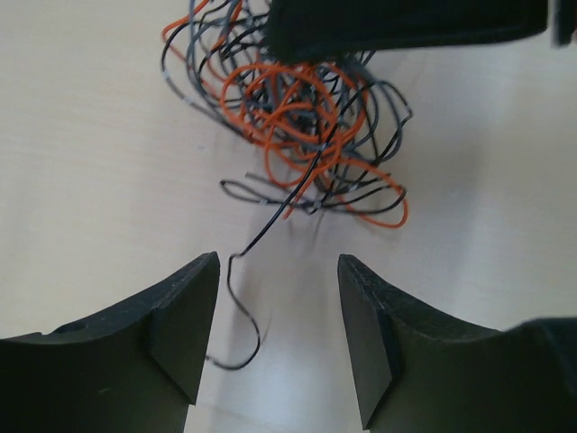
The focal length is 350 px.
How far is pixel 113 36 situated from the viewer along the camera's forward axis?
0.216 metres

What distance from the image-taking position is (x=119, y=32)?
215 millimetres

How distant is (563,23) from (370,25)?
45mm

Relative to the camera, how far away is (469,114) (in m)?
0.183

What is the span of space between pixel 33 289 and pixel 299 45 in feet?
0.692

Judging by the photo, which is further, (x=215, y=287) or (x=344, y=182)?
(x=344, y=182)

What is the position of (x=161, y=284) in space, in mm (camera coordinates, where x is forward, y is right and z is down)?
(108, -40, 19)

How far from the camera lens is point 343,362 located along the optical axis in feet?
0.602

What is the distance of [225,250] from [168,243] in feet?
0.114

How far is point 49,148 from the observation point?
21.6 centimetres

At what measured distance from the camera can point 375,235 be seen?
18.6cm

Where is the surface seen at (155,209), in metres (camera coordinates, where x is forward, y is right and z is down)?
(0.204, -0.079, -0.007)

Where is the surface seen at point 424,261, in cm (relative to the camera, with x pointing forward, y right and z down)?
(18.1, 6.9, 2.0)

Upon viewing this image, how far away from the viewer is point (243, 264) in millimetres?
195

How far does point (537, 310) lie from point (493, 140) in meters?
0.088

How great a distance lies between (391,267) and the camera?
18.3 centimetres

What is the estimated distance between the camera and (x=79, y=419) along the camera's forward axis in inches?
2.33

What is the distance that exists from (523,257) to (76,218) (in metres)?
0.249

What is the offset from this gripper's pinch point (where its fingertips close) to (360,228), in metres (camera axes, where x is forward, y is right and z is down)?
(0.038, 0.042, -0.012)

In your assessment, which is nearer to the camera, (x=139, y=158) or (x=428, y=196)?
(x=428, y=196)

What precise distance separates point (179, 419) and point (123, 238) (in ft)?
0.436

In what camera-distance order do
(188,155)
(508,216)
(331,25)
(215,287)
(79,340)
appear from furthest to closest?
(188,155) → (508,216) → (215,287) → (331,25) → (79,340)

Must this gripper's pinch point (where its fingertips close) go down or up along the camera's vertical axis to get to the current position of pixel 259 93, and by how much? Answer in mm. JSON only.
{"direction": "up", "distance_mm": 78}

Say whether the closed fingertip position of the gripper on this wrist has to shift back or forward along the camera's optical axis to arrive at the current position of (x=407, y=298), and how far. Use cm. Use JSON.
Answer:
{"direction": "back", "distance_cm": 5.4}

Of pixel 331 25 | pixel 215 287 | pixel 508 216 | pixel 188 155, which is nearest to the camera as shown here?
pixel 331 25

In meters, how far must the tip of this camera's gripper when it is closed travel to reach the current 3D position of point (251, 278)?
0.049

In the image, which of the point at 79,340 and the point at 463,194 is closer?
the point at 79,340
